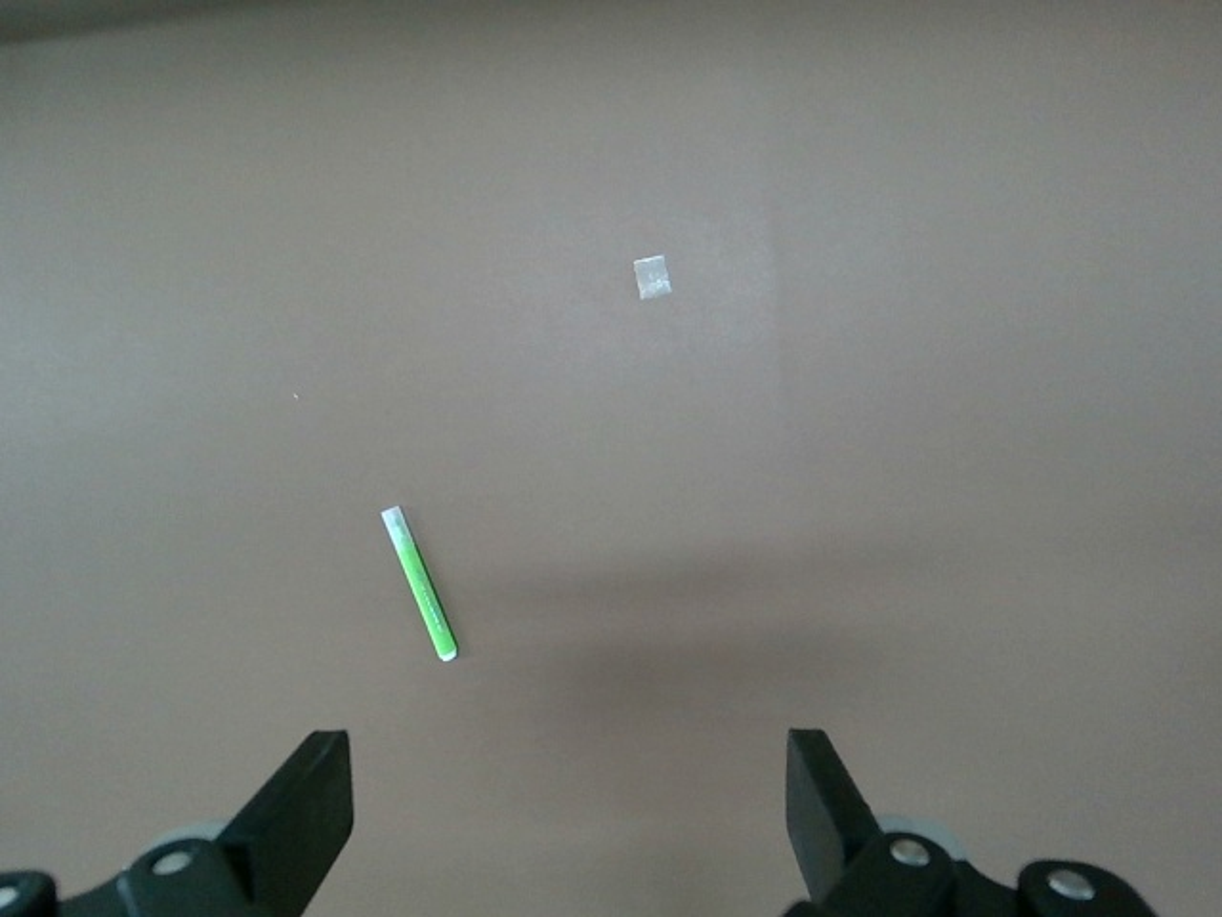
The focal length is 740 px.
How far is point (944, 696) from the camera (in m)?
0.573
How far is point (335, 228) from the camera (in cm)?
57.4
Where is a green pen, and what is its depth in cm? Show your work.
Position in the image: (421, 583)
Endpoints: (390, 509), (452, 659)
Apparent size = sqrt((452 - 390)^2 + (659 - 509)^2) = 162 px
True size: about 13.2 cm
Distance = focal length * true size / apparent size = 740 * 13.2 / 162 = 60.3 cm
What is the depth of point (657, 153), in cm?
54.5
